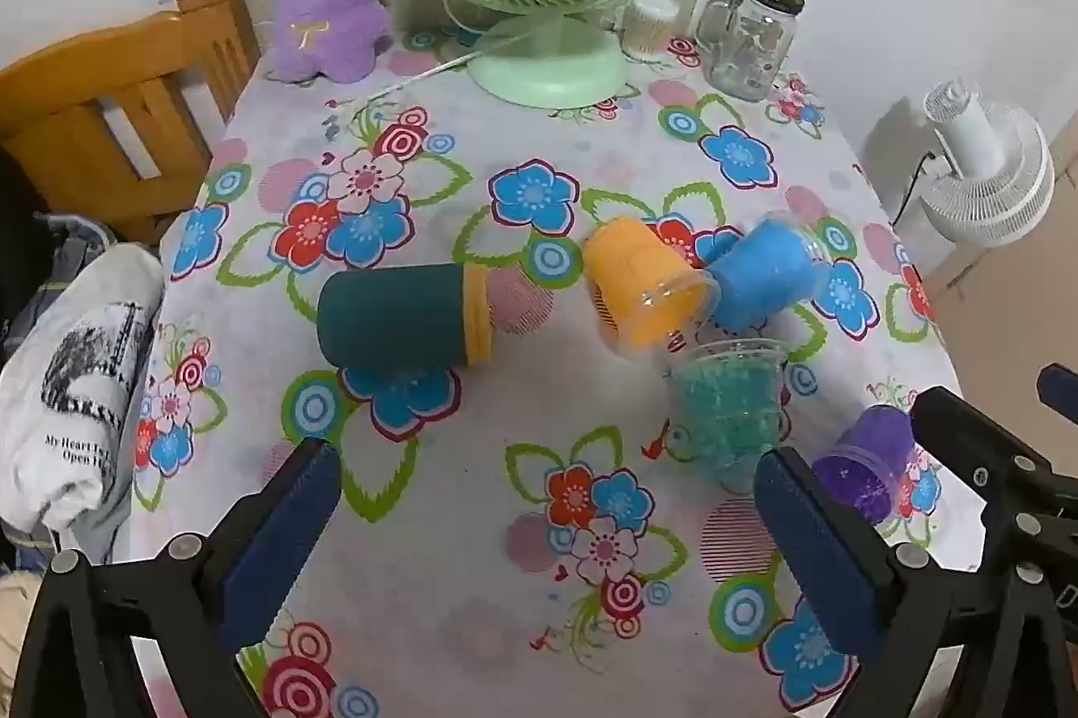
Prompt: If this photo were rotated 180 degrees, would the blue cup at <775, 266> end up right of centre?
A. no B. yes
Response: A

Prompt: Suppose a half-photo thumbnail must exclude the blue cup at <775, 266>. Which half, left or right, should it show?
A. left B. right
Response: A

